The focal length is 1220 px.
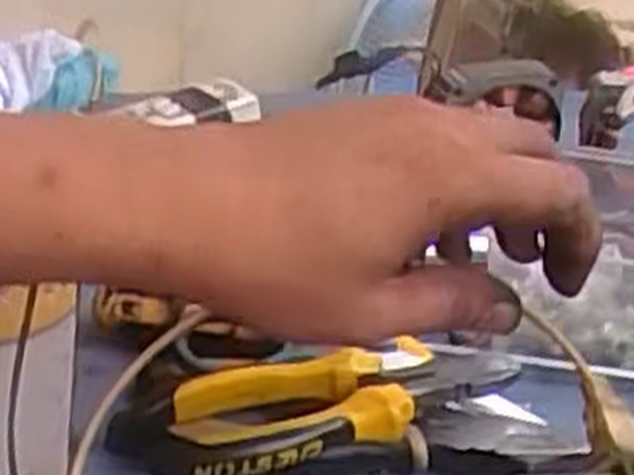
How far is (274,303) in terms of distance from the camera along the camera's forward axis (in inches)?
15.19

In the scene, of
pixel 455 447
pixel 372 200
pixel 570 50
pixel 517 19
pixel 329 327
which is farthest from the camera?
pixel 517 19

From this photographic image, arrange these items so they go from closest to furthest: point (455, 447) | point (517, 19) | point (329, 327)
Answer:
point (329, 327) < point (455, 447) < point (517, 19)

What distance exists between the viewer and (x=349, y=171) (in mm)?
351

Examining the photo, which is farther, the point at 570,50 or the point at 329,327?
the point at 570,50

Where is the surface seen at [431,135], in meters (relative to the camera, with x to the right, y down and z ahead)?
(0.034, -0.031, 0.362)

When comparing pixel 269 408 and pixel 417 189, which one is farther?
pixel 269 408

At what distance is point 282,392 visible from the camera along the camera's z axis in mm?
518

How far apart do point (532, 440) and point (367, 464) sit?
70 millimetres

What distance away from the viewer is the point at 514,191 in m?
0.37

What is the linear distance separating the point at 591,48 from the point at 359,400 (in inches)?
19.27

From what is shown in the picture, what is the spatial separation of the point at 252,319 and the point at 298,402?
5.00 inches

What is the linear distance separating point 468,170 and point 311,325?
0.07 meters

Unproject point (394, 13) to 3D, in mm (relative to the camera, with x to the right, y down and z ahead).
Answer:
(113, -325, 1769)

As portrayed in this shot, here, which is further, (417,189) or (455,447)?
(455,447)

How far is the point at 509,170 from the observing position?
0.37 metres

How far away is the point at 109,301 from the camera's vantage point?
584 mm

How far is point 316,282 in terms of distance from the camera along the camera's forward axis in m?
0.37

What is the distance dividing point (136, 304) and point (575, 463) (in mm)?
215

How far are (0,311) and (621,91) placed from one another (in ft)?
3.94

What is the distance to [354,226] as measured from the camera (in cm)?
35.9

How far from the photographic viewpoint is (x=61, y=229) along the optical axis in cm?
36.4

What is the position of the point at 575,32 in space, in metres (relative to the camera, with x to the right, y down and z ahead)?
(0.193, -0.153, 0.898)
